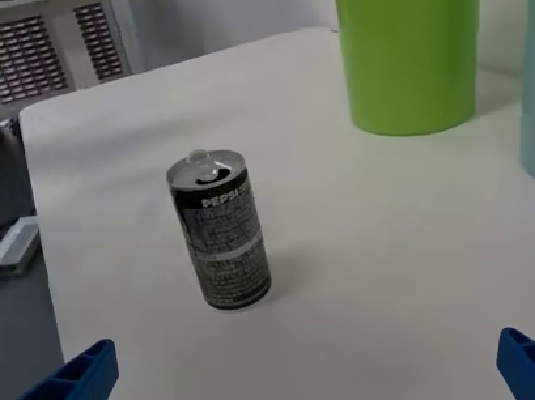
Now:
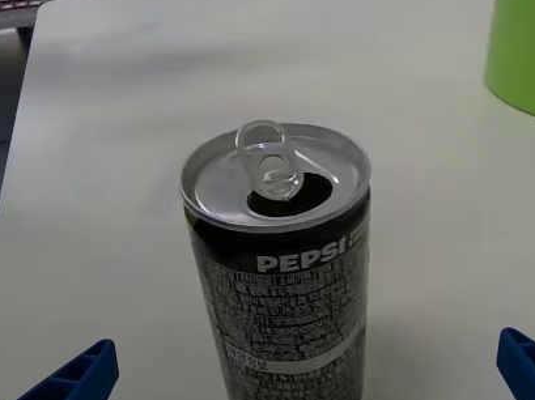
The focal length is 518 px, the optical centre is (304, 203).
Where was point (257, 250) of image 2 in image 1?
[201, 197]
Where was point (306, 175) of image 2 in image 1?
[219, 169]
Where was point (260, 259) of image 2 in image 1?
[203, 201]
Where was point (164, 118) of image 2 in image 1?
[138, 174]
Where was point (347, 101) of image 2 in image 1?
[259, 144]
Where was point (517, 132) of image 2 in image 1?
[366, 146]
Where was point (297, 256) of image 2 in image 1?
[218, 197]
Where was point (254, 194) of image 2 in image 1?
[198, 180]
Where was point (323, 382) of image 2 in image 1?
[244, 264]
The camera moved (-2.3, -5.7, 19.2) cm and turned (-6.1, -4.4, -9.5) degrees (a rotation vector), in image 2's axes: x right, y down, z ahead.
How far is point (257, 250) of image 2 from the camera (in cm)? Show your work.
Match in image 1: (201, 197)
Lens distortion: small
Without the rotation = (201, 197) rotated by (6.1, 4.4, 9.5) degrees = (248, 129)
Disparity in y = 129 - 250 = -121 px
Pixels from centre = 129 - 203 = -74 px
Depth = (focal length * move down - pixels from centre * move ahead) / disparity = (518 * (-5.7) - (-74) * 19.2) / (-121) = (-2952.6 - (-1420.8)) / (-121) = -1531.8 / (-121) = 12.7 cm
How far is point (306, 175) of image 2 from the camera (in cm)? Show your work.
Match in image 1: (219, 169)
Lens distortion: small
Without the rotation = (219, 169) rotated by (6.1, 4.4, 9.5) degrees = (270, 103)
Disparity in y = 103 - 175 = -72 px
Pixels from centre = 103 - 203 = -100 px
Depth = (focal length * move down - pixels from centre * move ahead) / disparity = (518 * (-5.7) - (-100) * 19.2) / (-72) = (-2952.6 - (-1920)) / (-72) = -1032.6 / (-72) = 14.3 cm
